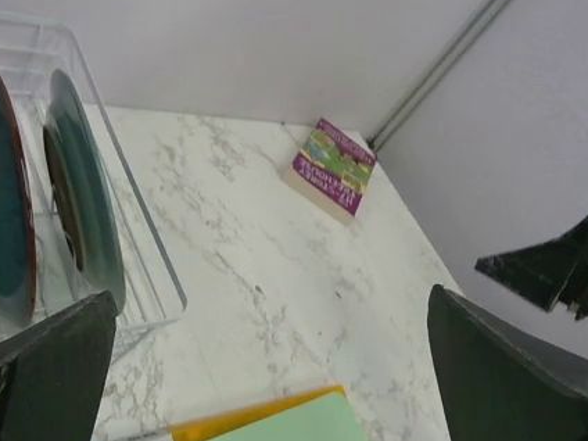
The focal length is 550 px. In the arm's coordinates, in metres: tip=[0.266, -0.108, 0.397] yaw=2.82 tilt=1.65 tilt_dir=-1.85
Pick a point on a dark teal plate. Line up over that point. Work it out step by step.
Dark teal plate: pixel (79, 183)
Spot straight below the gripper: below the picture
Error right in the picture ≈ -0.059 m
Error up in the picture ≈ 0.229 m
Picture right, in the arm's axes = (cos(yaw), sin(yaw)) = (cos(2.82), sin(2.82)) = (-0.949, 0.316)
Picture up, in the arm's axes = (-sin(yaw), cos(yaw)) = (-0.316, -0.949)
Move = error right · picture right + error up · picture up = -0.059 · (-0.949, 0.316) + 0.229 · (-0.316, -0.949) = (-0.016, -0.236) m
Target = tip + move = (0.266, -0.108) + (-0.016, -0.236) = (0.250, -0.344) m
Length of the move = √((-0.016)² + (-0.236)²) = 0.237 m
Already lined up (within 0.02 m)? 0.237 ≥ 0.02, so no
